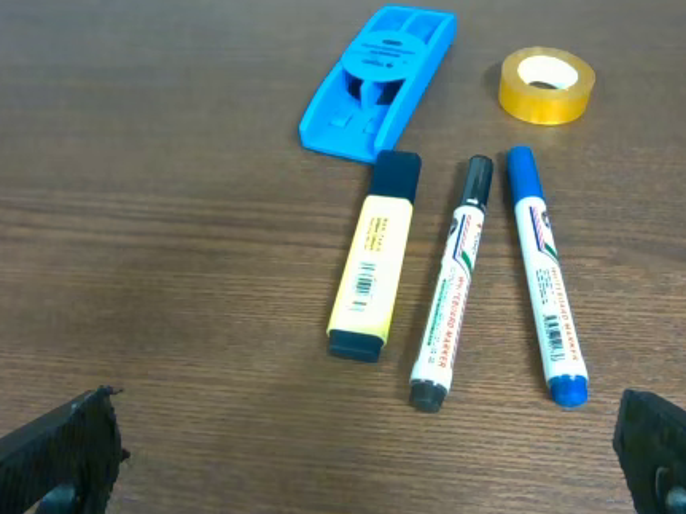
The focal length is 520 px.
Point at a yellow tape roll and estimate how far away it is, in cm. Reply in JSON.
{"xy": [545, 67], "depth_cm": 32.5}
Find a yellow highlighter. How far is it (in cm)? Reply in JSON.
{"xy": [368, 287], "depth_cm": 22.5}
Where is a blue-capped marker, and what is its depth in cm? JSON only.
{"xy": [565, 373], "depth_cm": 20.0}
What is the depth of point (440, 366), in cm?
20.5
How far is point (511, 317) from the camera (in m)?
0.234
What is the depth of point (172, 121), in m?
0.338
